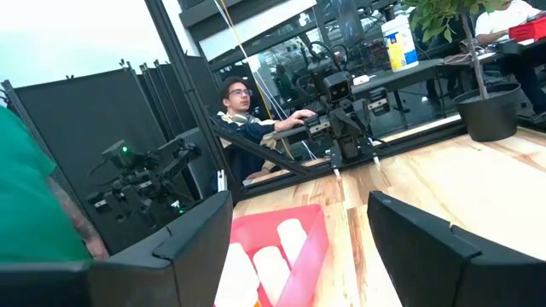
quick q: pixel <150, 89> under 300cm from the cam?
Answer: Yes
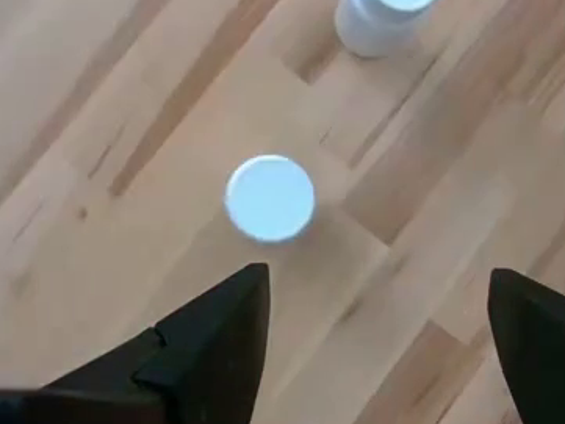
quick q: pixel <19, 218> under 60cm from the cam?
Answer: Yes
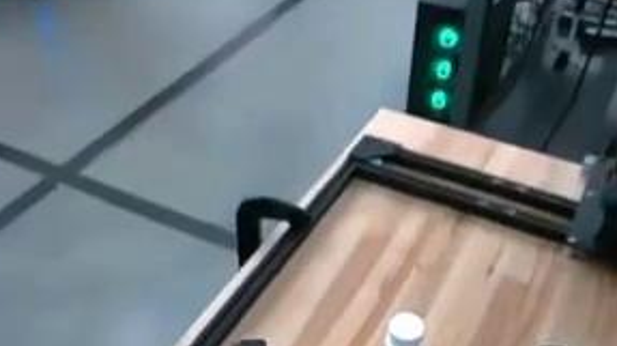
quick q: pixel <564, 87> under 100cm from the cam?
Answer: No
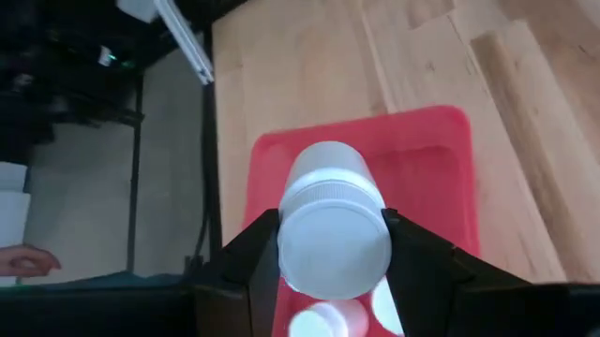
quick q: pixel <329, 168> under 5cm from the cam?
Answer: No
